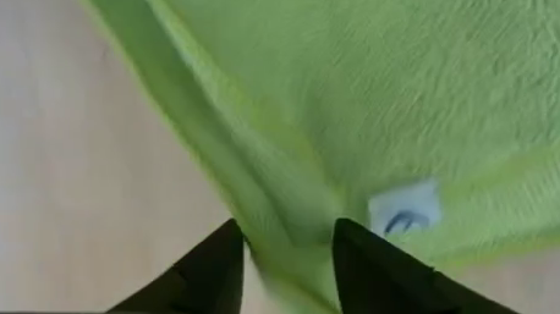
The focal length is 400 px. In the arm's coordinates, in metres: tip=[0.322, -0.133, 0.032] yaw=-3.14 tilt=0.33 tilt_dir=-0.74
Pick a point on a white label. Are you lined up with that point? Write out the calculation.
White label: at (404, 210)
Where the gripper would land: (305, 217)
Gap right in the picture: about 0.033 m
Gap up in the picture: about 0.004 m
Picture right, in the arm's axes = (cos(yaw), sin(yaw)) = (cos(-3.14), sin(-3.14)) = (-1.000, -0.002)
Picture up, in the arm's axes = (-sin(yaw), cos(yaw)) = (0.002, -1.000)
Move = gap right * picture right + gap up * picture up = 0.033 * (-1.000, -0.002) + 0.004 * (0.002, -1.000) = (-0.033, -0.004) m
New position = tip + move = (0.322, -0.133) + (-0.033, -0.004) = (0.289, -0.137) m
Distance to move = sqrt((-0.033)^2 + (-0.004)^2) = 0.033 m
Lined up (within 0.02 m)? 0.033 >= 0.02, so no
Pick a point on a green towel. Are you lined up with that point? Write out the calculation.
Green towel: at (357, 72)
Where the gripper would land: (305, 217)
Gap right in the picture: about 0.016 m
Gap up in the picture: about 0.048 m
Picture right, in the arm's axes = (cos(yaw), sin(yaw)) = (cos(-3.14), sin(-3.14)) = (-1.000, -0.002)
Picture up, in the arm's axes = (-sin(yaw), cos(yaw)) = (0.002, -1.000)
Move = gap right * picture right + gap up * picture up = 0.016 * (-1.000, -0.002) + 0.048 * (0.002, -1.000) = (-0.016, -0.048) m
New position = tip + move = (0.322, -0.133) + (-0.016, -0.048) = (0.306, -0.181) m
Distance to move = sqrt((-0.016)^2 + (-0.048)^2) = 0.051 m
Lined up (within 0.02 m)? 0.051 >= 0.02, so no
